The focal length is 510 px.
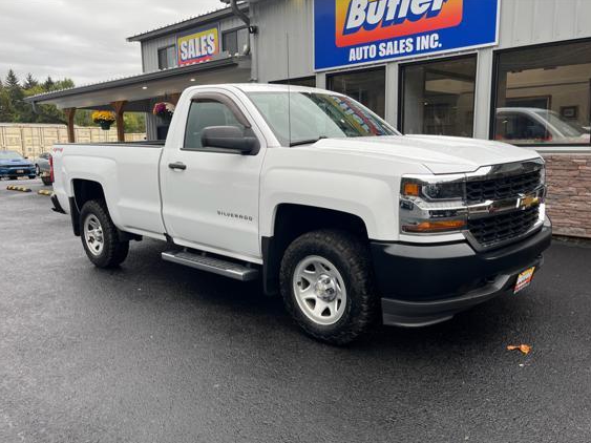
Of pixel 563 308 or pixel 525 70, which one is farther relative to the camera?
pixel 525 70

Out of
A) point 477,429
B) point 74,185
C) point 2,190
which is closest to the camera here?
point 477,429

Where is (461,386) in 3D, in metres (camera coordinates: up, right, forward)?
(-1.08, 1.08, 3.32)

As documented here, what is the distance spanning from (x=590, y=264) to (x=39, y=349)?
609 cm

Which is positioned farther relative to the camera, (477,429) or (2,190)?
(2,190)

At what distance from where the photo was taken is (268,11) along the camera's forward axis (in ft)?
38.3

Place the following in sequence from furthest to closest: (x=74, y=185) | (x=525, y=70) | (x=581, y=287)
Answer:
(x=525, y=70), (x=74, y=185), (x=581, y=287)

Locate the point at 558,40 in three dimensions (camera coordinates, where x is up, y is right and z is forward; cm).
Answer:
(265, 385, 743)

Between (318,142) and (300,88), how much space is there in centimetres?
121

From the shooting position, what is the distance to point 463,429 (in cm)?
285

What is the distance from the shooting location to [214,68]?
13.3 meters

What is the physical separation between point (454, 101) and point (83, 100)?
17.0 meters

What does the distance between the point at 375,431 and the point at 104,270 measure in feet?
15.3

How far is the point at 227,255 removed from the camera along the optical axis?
4.65 metres

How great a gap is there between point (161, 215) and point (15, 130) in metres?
44.3

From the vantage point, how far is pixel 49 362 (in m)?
3.81

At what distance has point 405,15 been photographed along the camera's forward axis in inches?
356

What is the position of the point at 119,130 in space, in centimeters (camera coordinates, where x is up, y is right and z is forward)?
(384, -745, 2166)

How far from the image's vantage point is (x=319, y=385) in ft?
11.1

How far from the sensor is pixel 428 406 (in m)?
3.10

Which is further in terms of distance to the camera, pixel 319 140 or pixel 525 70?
pixel 525 70

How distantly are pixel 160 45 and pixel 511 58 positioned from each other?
672 inches

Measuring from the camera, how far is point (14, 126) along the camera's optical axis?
1689 inches
